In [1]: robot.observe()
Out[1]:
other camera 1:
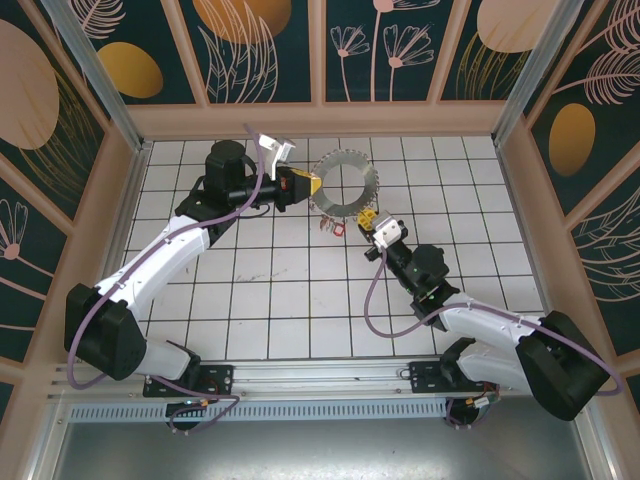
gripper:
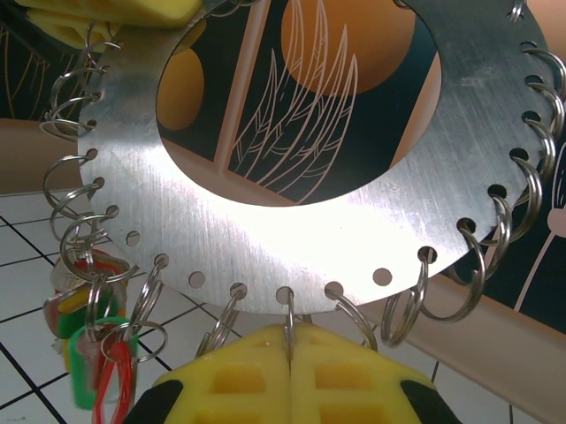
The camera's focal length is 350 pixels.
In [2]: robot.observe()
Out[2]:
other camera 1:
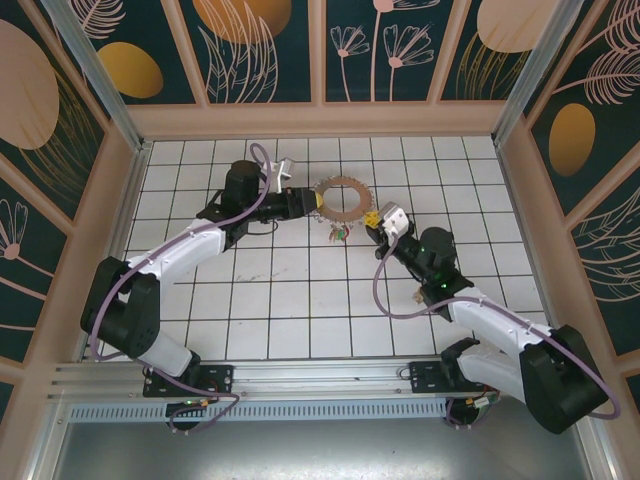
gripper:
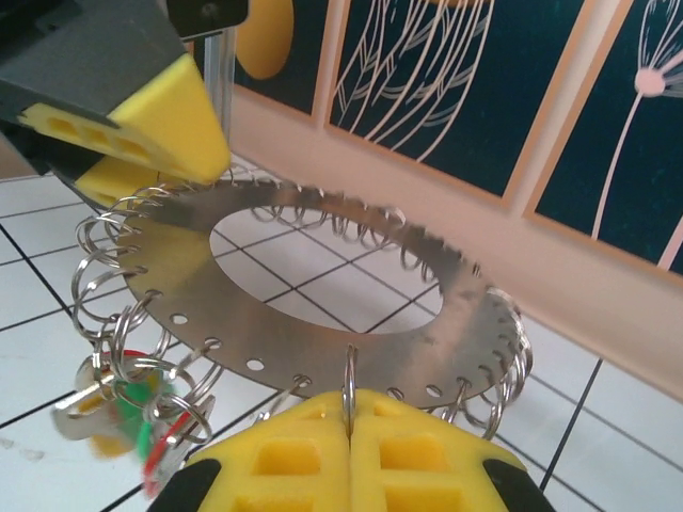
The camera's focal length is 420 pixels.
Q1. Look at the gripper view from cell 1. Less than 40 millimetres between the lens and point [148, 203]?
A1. no

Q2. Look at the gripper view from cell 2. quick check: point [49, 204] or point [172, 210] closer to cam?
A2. Should be point [172, 210].

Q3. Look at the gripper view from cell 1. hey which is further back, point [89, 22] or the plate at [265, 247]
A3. Point [89, 22], it's more distant.

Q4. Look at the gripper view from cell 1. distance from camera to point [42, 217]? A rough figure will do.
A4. 558 millimetres, roughly.

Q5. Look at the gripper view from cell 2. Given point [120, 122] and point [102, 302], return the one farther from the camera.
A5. Point [102, 302] is the more distant one.

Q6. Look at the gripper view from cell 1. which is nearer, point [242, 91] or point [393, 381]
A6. Closer: point [393, 381]

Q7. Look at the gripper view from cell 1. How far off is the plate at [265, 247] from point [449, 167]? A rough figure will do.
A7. roughly 49 millimetres

